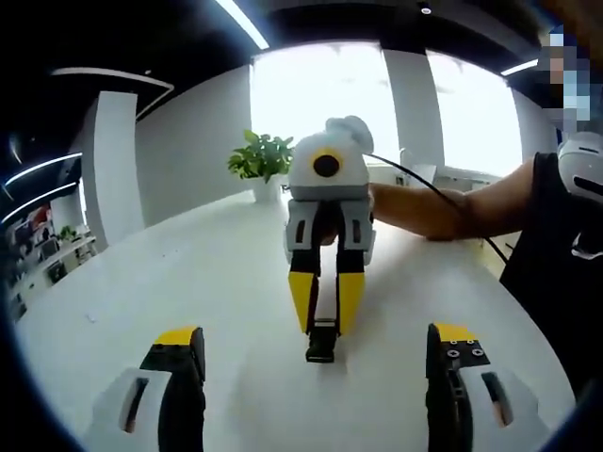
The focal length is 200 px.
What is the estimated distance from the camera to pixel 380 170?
6.642ft

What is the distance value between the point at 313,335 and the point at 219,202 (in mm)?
1270

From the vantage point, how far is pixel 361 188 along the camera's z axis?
0.578 ft

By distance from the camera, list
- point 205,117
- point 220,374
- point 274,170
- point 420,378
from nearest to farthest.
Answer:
point 420,378 → point 220,374 → point 274,170 → point 205,117

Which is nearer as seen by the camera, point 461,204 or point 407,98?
point 461,204

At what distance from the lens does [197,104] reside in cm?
185.2

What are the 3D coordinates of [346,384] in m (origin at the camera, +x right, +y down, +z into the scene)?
(0.025, 0.106, 0.114)

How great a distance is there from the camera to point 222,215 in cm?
77.0

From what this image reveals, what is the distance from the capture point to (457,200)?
27.9 centimetres

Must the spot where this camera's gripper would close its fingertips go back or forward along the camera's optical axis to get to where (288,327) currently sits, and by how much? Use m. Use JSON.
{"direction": "forward", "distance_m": 0.055}

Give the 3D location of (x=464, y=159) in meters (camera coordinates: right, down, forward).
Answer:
(1.831, -0.931, 1.744)

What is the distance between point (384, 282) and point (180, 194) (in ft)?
9.03

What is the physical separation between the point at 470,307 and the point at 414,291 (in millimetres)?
73

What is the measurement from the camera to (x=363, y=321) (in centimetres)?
17.6

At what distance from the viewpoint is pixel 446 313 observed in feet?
0.52

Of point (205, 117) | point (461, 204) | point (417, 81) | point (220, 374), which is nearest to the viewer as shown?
point (220, 374)

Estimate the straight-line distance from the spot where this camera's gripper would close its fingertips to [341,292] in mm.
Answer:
35

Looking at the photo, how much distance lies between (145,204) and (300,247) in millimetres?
3218

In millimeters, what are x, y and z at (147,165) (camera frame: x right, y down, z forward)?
(-2353, -1040, 2028)

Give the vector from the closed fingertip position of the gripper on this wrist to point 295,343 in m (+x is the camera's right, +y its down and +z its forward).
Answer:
(-0.011, 0.043, 0.035)

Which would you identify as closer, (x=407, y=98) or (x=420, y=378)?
(x=420, y=378)

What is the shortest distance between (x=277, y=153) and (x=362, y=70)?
6.159ft

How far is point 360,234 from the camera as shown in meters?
0.17

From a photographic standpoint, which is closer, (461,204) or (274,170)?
(461,204)

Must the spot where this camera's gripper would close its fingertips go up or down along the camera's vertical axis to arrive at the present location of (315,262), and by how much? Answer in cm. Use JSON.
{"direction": "up", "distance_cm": 3.0}

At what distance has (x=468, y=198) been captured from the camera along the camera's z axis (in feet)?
0.90

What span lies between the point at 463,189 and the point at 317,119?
1907 millimetres
